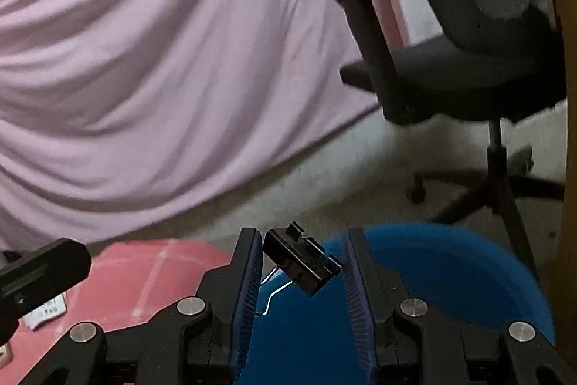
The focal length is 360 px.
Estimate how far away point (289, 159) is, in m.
1.150
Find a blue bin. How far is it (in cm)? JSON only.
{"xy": [447, 253], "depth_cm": 27.1}
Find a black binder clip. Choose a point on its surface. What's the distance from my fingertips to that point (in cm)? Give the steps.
Where the fingertips would meet: at (299, 244), depth ≈ 12.9 cm
Black binder clip: at (302, 267), depth ≈ 10.4 cm
Ahead = object depth − fingertip depth = 10.4 − 12.9 = -2.5 cm
Right of the fingertips ≈ 0.1 cm
Down from the fingertips ≈ 0.0 cm
Total distance = √(ahead² + right² + down²) = √((-2.5)² + 0.1² + 0.0²) = 2.5 cm
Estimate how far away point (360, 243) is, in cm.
10.4
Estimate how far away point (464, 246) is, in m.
0.260
